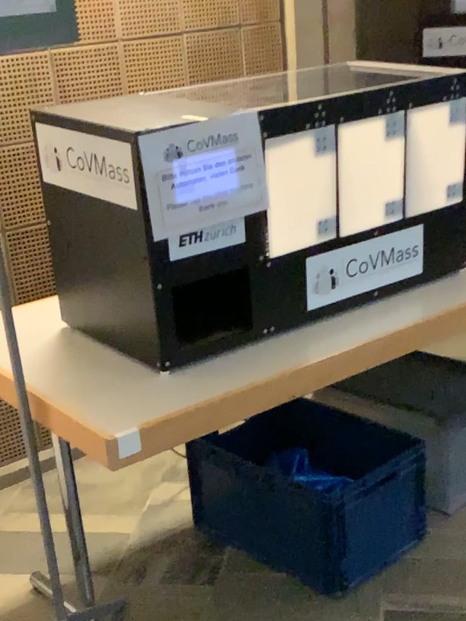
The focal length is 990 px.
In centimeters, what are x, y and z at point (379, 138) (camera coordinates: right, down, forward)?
(35, -41, 240)

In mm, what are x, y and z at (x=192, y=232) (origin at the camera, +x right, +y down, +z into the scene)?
(-84, -162, 2110)

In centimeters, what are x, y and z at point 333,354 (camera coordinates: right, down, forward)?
(23, 10, 224)

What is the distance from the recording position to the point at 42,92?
310cm

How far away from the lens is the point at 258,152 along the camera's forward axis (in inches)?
86.5

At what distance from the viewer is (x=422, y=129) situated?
8.12ft

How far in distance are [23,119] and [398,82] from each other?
1176 millimetres

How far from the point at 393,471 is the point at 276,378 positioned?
68 cm

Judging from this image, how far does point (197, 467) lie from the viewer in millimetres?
2847

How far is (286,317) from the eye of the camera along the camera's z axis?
2343 mm

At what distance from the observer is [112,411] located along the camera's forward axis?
6.49 ft

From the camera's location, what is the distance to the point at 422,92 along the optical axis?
246cm

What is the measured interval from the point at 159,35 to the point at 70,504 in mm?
1631

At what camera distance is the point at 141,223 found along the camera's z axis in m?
2.06

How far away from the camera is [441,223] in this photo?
261 cm
